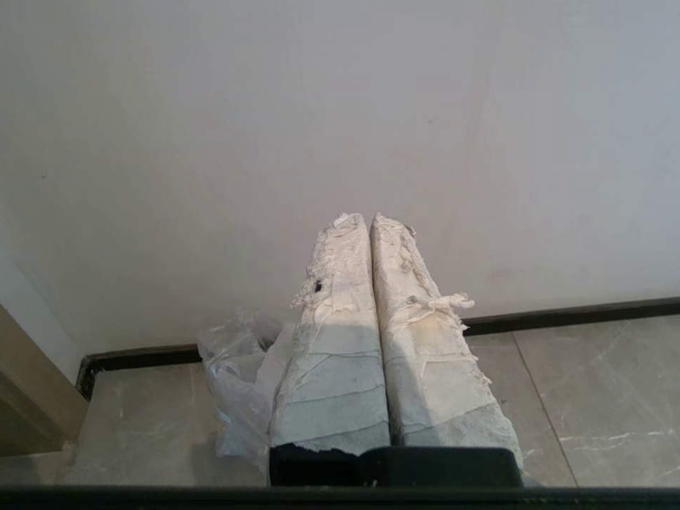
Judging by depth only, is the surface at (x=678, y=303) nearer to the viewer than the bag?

no

